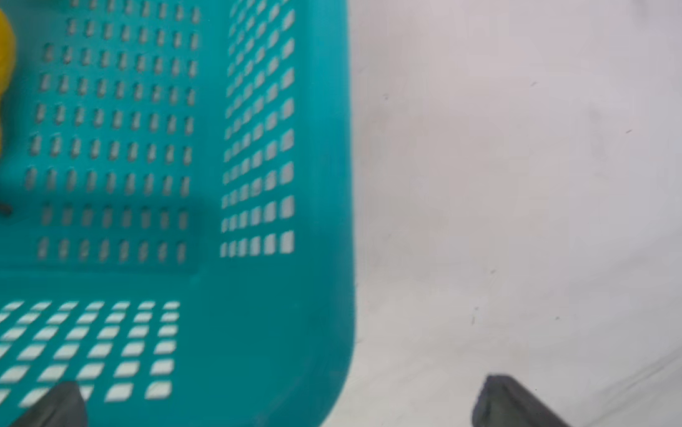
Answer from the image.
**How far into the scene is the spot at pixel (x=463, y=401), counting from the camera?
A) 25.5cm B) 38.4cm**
A

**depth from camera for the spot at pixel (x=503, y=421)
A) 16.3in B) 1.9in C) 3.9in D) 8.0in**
C

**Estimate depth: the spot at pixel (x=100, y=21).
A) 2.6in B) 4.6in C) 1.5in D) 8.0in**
D

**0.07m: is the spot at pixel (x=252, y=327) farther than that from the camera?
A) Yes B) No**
A

